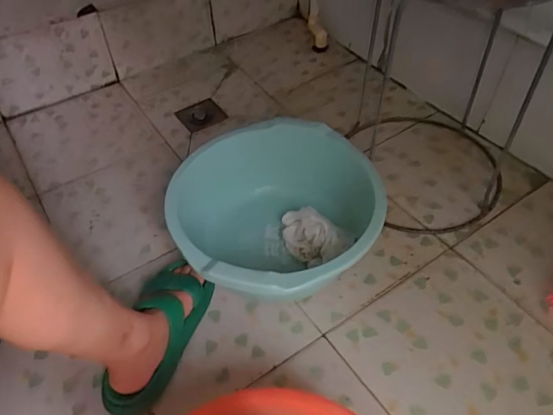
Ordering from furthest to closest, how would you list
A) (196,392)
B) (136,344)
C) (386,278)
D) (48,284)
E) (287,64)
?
(287,64), (386,278), (196,392), (136,344), (48,284)

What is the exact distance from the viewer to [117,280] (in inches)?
31.50

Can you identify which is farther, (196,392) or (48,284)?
(196,392)

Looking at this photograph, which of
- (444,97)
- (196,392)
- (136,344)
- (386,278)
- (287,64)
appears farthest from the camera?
(444,97)

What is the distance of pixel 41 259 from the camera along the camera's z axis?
0.422 meters

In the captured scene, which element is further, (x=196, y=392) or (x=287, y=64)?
(x=287, y=64)

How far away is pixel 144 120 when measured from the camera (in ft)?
3.696

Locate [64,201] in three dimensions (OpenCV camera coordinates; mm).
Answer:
(-445, -14, 949)

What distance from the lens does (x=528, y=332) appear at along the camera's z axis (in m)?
0.734

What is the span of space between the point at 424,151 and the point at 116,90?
80.5 centimetres

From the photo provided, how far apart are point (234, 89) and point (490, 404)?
909mm

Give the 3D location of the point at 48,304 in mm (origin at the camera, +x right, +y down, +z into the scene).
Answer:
(-227, 96, 451)

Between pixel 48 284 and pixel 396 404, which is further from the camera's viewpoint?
pixel 396 404

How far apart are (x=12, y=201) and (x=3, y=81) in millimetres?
875

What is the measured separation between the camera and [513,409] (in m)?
0.652

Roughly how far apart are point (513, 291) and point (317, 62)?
2.685 ft

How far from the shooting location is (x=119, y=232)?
876mm

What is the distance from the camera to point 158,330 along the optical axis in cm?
64.8

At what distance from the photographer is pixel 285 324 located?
75.8cm

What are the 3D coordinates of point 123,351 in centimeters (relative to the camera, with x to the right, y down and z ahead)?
(-19.9, 18.8, 58.7)

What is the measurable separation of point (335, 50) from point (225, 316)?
89.9 cm

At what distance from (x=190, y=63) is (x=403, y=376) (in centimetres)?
100.7

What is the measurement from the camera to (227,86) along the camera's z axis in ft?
3.946
